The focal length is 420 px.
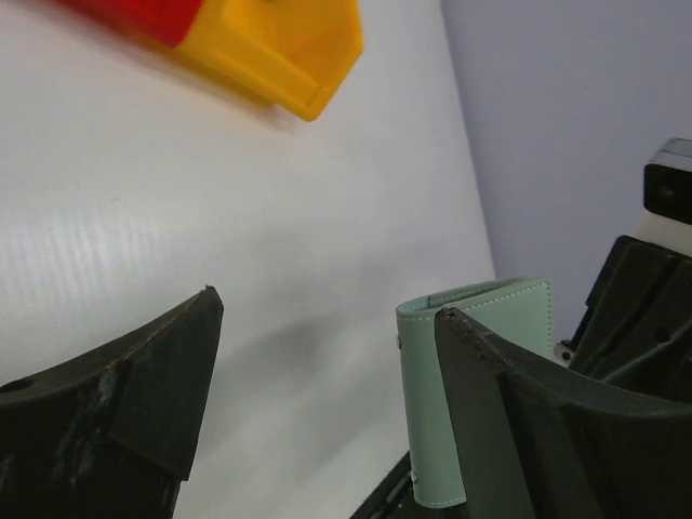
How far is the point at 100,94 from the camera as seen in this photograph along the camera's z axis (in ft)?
0.73

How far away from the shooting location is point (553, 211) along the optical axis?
74.2 centimetres

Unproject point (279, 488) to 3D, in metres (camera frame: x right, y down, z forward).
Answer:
(-0.046, 0.149, 0.279)

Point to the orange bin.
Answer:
(287,49)

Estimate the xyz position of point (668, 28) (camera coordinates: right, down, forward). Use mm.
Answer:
(478, -353, 627)

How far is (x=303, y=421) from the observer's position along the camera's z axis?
0.31 m

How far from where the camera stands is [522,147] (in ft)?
2.48

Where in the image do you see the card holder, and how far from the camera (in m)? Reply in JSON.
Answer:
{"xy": [424, 411], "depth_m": 0.194}

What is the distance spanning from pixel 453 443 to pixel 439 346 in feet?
0.24

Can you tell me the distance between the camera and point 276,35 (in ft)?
1.14

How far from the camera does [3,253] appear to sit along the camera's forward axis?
0.580 feet

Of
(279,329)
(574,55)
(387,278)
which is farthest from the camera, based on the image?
(574,55)

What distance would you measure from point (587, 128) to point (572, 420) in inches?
30.41

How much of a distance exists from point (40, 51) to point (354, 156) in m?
0.28

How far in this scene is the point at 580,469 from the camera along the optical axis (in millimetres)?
63

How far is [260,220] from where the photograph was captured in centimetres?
30.5

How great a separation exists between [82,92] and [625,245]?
31.2 cm

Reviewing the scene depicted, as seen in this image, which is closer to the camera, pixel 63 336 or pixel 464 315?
pixel 464 315

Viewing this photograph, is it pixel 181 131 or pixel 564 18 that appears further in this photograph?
pixel 564 18
